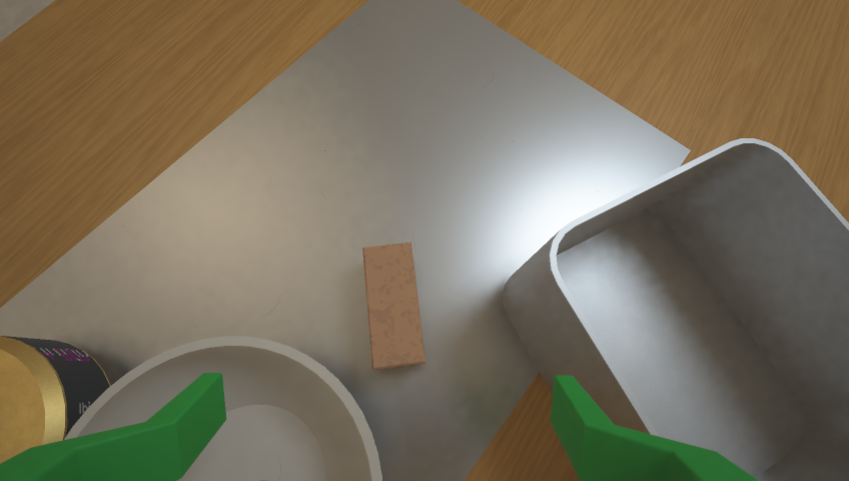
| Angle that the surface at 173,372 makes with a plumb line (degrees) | 21° |
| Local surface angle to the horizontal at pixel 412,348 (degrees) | 0° |
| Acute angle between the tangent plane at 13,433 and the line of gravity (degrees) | 90° |
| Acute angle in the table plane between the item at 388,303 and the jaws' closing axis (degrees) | 82° |
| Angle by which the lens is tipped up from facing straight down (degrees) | 19° |
